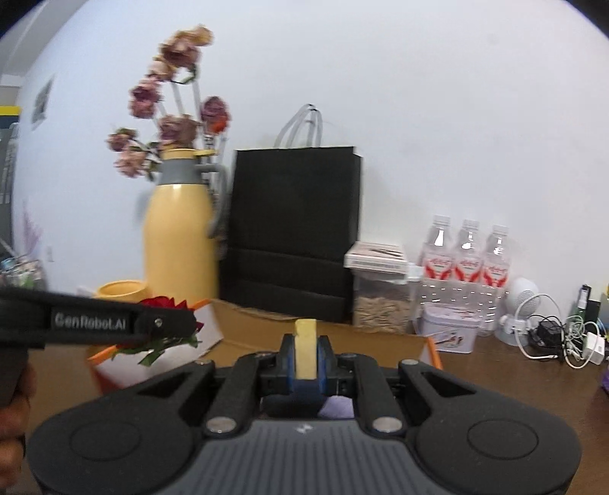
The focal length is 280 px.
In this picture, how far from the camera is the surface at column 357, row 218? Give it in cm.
Estimated at 51.9 cm.
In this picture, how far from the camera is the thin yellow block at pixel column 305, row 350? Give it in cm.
Estimated at 11.5 cm.
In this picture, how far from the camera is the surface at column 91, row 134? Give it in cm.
Estimated at 80.1 cm.
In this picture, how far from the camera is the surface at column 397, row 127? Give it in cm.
Estimated at 50.2 cm.
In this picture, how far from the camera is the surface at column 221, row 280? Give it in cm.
Estimated at 57.8 cm.
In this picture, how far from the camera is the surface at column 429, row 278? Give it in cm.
Estimated at 49.7 cm.
